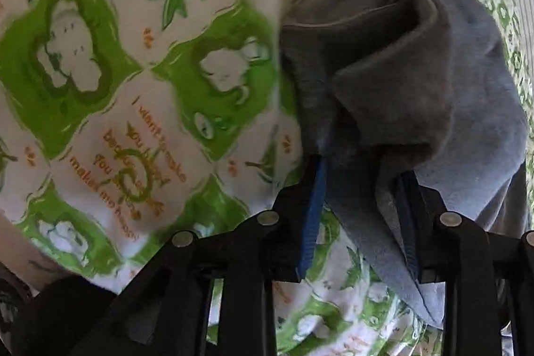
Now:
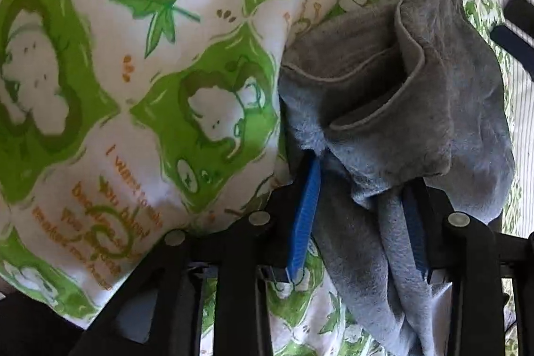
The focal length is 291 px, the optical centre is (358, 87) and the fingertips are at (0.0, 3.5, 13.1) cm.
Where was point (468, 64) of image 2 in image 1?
[462, 21]
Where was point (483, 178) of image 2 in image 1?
[492, 132]
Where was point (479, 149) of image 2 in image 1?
[485, 103]
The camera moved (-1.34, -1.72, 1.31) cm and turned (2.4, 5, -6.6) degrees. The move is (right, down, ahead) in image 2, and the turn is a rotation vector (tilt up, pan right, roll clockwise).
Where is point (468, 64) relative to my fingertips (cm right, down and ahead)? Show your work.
Same point in image 1: (462, 21)
Lens distortion: small
Corrected for the turn = (462, 21) rotated by (-2.4, -5, 6.6) degrees = (439, 46)
Shift in x = 439 - 468 = -29 px
Pixels from centre = 439 - 358 = 81 px
Depth = (focal length × move right - pixels from centre × move ahead) / shift = (291 × (-1.34) - 81 × 1.31) / (-29) = (-389.94 - 106.11) / (-29) = -496.05 / (-29) = 17.1 cm
Right of the camera ≈ 6.8 cm
Down from the camera ≈ -1.4 cm
From the fingertips = (right, down, depth) - fingertips = (6.8, -1.4, 17.1) - (0.0, 3.5, 13.1) = (6.8, -4.9, 4.0) cm
If I closed now, would that point be between the fingertips? no
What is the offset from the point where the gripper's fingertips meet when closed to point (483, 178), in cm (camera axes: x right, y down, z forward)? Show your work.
Same point in image 1: (492, 132)
Lens distortion: too large to triangulate
Depth by eye ≈ 14.9 cm
Right of the camera ≈ 7.1 cm
Down from the camera ≈ 5.2 cm
From the fingertips = (right, down, depth) - fingertips = (7.1, 5.2, 14.9) - (0.0, 3.5, 13.1) = (7.1, 1.7, 1.8) cm
If I closed now, would that point be between the fingertips? no
